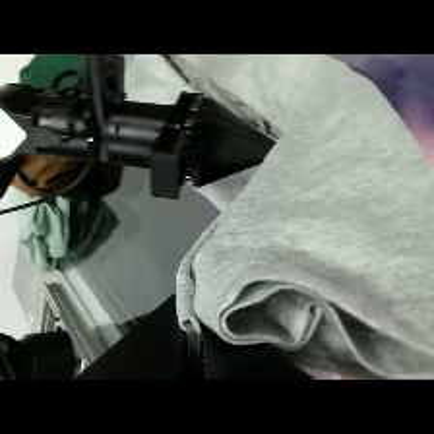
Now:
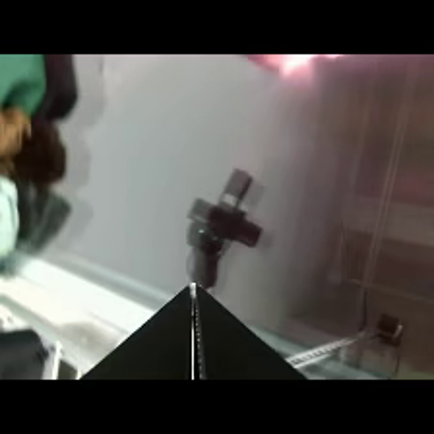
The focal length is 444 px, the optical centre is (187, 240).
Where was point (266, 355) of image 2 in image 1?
on the gripper
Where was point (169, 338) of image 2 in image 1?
on the gripper
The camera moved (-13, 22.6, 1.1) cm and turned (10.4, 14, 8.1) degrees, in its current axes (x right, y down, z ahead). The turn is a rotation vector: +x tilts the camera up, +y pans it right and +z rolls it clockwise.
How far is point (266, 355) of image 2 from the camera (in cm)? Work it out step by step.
Match in image 1: it moves with the camera, so can't triangulate
Depth by eye ≈ 11.2 cm
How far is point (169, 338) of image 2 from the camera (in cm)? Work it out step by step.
Match in image 1: it moves with the camera, so can't triangulate
Depth by eye ≈ 12.2 cm
